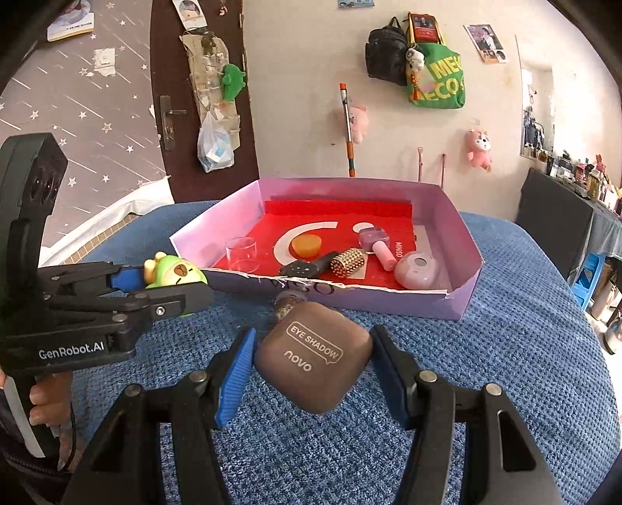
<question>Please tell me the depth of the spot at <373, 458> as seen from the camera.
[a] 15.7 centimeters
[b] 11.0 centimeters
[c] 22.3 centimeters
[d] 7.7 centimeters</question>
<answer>[b] 11.0 centimeters</answer>
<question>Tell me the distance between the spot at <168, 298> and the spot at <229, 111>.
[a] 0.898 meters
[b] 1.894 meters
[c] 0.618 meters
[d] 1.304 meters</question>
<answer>[d] 1.304 meters</answer>
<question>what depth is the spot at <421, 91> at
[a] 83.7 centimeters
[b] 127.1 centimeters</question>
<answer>[a] 83.7 centimeters</answer>
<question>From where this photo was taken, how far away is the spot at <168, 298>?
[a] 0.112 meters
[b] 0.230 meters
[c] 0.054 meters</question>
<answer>[a] 0.112 meters</answer>
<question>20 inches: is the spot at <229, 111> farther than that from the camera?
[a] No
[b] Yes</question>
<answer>[b] Yes</answer>
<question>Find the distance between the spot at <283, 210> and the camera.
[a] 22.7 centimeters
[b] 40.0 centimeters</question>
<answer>[b] 40.0 centimeters</answer>
